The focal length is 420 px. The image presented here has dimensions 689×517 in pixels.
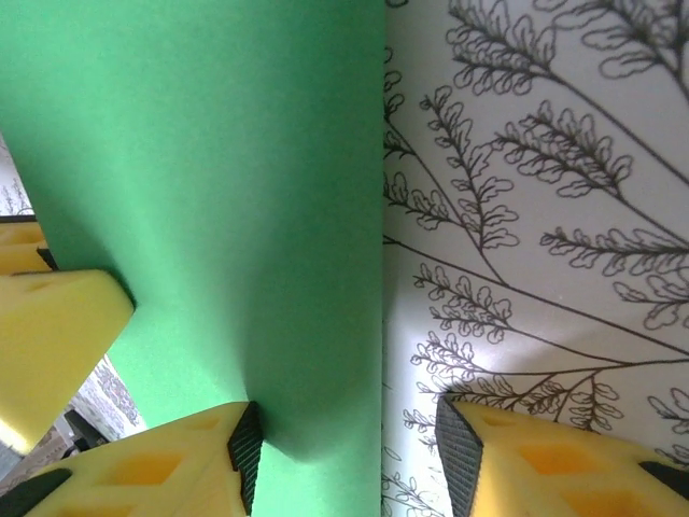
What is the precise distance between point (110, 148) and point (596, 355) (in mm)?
100

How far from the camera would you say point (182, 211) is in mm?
86

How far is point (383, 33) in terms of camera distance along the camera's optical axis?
0.061 meters

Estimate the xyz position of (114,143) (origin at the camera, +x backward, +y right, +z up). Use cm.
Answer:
(-8.7, -4.9, 2.4)

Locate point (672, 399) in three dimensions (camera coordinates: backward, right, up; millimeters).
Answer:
(-61, 48, -21)

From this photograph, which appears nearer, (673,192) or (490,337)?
(673,192)

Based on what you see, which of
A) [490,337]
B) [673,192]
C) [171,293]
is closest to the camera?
[673,192]

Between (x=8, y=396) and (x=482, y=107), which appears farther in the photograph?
(x=8, y=396)

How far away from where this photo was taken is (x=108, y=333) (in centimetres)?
10.3

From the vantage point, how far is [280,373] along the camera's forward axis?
0.095m

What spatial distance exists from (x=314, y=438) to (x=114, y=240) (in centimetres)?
6.9

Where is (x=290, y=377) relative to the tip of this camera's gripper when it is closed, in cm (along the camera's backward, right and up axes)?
(-0.1, -1.4, 0.9)

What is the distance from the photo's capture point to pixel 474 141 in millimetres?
62

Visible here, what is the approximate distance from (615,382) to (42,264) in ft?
0.443

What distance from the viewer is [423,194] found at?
7.1cm

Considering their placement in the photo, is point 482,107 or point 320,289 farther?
point 320,289

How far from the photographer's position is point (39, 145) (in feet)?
0.325

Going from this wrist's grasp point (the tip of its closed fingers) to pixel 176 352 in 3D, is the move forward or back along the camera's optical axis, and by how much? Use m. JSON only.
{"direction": "forward", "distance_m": 0.022}

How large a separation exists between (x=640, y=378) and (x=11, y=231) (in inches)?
6.23

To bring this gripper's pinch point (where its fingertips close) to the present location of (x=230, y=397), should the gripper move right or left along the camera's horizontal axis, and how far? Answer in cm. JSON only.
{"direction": "left", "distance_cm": 3.2}

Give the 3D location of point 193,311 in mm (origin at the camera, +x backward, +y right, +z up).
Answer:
(-101, -37, -13)

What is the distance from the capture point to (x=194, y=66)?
0.069 metres

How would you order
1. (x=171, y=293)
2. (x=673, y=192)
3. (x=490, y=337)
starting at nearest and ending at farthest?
(x=673, y=192) → (x=490, y=337) → (x=171, y=293)

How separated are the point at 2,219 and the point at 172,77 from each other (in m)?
0.103

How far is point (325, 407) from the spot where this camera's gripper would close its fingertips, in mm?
7

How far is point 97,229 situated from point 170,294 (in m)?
0.025

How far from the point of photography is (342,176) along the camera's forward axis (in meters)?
0.069
